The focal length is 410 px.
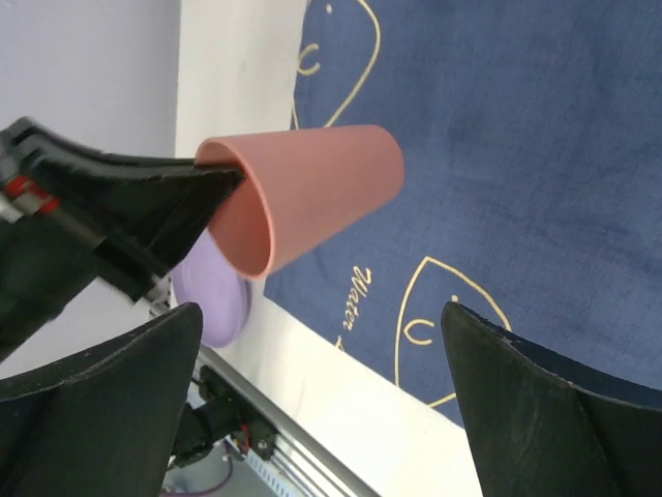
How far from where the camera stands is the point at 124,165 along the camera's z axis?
0.229 metres

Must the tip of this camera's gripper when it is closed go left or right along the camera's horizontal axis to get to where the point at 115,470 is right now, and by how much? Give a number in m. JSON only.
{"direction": "left", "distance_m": 0.044}

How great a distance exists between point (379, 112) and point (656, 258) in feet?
0.862

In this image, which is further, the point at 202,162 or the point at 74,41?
the point at 74,41

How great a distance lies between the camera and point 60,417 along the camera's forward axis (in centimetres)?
7.0

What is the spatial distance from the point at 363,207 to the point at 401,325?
20.4 centimetres

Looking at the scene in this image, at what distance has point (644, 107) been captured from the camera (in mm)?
270

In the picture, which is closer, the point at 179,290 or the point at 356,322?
the point at 356,322

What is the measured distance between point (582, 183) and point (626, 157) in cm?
3.1

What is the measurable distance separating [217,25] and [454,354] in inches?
22.69

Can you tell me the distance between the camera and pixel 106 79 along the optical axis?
0.630 metres

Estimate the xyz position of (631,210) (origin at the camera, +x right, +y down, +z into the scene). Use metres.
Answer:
(0.213, -0.029, 0.284)

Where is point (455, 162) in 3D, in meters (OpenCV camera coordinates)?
(0.112, -0.081, 0.363)

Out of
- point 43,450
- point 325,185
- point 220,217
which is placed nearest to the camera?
point 43,450

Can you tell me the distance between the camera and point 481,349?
0.111 meters

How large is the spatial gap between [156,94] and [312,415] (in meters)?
0.586

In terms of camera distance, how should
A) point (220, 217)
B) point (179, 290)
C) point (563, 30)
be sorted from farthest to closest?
point (179, 290), point (563, 30), point (220, 217)

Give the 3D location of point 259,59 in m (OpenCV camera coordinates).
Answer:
(-0.091, -0.243, 0.510)

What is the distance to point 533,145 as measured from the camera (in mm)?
318

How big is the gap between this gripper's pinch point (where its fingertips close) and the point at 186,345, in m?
0.048

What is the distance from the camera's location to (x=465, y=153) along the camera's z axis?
1.166 feet

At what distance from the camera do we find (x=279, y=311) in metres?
0.568

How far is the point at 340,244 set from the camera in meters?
0.469

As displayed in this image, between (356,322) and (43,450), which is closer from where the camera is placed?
(43,450)

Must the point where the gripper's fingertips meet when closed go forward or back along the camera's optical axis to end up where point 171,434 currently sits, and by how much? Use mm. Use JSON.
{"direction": "back", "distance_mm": 29}

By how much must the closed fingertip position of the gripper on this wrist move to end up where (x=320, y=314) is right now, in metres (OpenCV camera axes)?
(-0.010, 0.058, 0.363)

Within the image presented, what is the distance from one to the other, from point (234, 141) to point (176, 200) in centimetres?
5.3
